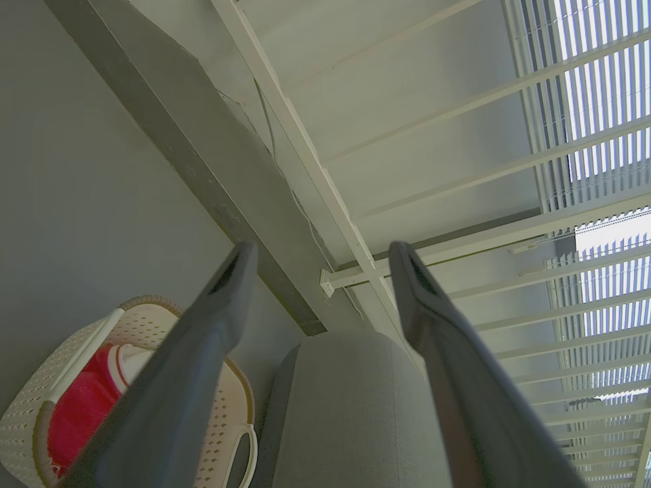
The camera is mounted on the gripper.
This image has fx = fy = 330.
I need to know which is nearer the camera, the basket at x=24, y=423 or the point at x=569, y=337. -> The basket at x=24, y=423
